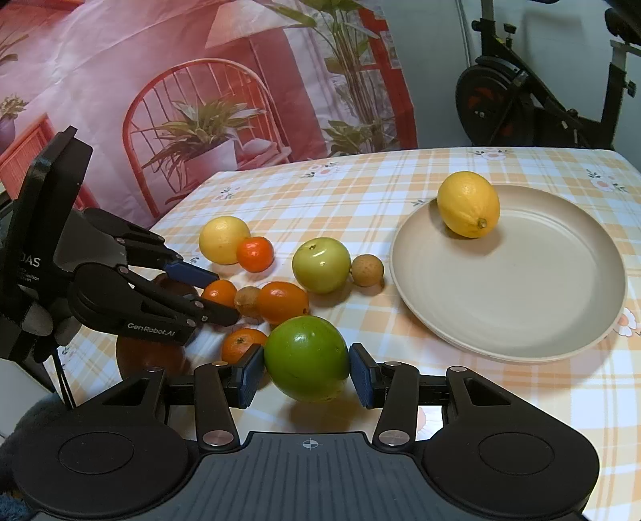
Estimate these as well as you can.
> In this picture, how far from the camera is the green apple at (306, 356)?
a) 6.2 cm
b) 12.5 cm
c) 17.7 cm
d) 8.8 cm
b) 12.5 cm
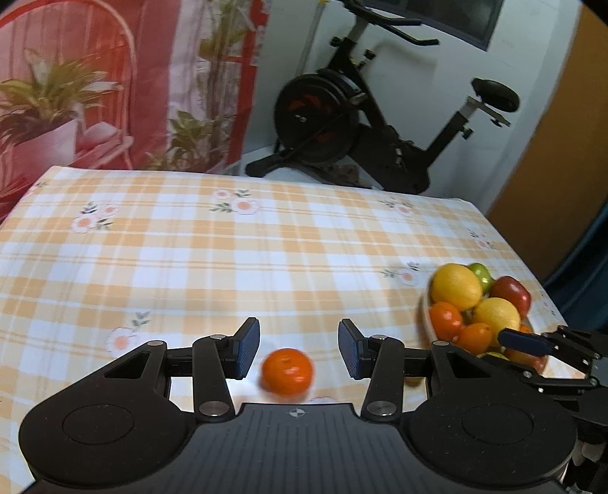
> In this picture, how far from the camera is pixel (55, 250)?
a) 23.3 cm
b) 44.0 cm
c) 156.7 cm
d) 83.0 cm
a) 23.3 cm
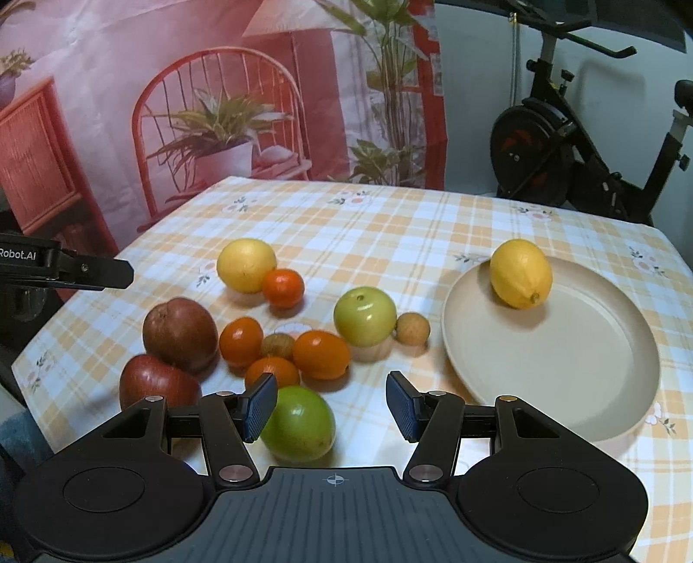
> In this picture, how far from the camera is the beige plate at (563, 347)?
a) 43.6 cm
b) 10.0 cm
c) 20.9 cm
c) 20.9 cm
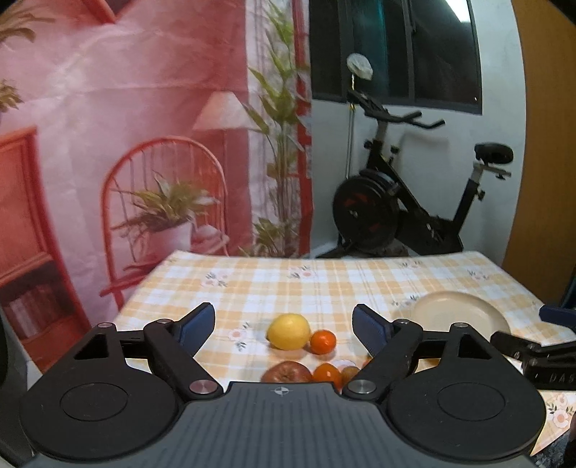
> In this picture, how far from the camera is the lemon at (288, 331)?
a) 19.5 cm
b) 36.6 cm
b) 36.6 cm
